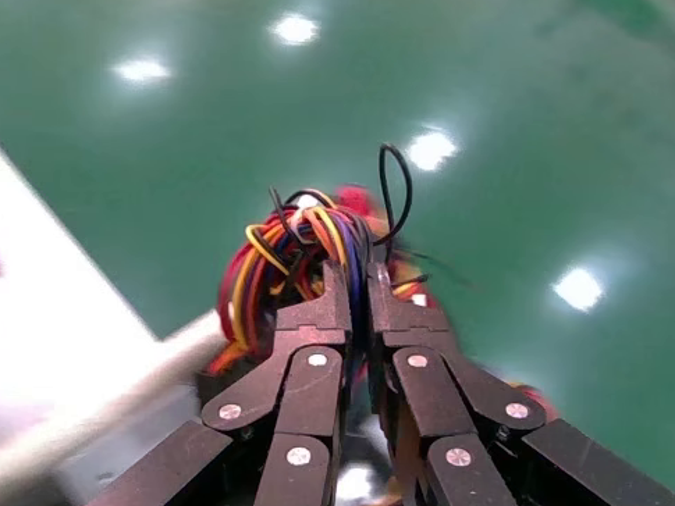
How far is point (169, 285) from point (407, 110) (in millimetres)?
1281

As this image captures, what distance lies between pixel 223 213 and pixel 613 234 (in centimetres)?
158.1

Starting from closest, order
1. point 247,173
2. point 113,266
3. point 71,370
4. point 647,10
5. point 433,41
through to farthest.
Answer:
point 71,370 → point 113,266 → point 247,173 → point 433,41 → point 647,10

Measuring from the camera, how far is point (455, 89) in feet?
8.559

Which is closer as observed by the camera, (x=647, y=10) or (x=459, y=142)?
(x=459, y=142)

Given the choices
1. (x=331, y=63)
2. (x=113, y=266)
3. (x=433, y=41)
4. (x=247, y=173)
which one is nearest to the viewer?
(x=113, y=266)

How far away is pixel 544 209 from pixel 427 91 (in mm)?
674

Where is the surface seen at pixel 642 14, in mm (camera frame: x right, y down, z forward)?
(1994, -1564, 4090)

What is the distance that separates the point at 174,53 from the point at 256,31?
39.3 cm

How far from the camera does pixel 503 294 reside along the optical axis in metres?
1.971

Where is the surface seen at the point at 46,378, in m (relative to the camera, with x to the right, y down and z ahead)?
(-0.273, 0.118, 0.551)

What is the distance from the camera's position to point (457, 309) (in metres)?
1.849

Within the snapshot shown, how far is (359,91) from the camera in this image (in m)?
2.322

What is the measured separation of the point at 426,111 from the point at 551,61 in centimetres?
111.7

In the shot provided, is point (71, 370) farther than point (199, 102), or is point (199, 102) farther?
point (199, 102)

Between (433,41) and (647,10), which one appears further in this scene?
(647,10)

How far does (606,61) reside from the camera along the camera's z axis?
3.432 metres

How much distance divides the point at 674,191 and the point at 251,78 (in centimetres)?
202.2

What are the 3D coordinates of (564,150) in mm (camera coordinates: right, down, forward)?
(978, -441, 2677)

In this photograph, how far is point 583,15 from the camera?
3.679 m

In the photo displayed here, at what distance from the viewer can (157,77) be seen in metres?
1.922

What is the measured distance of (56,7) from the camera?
6.289 feet

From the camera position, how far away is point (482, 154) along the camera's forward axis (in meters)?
2.397
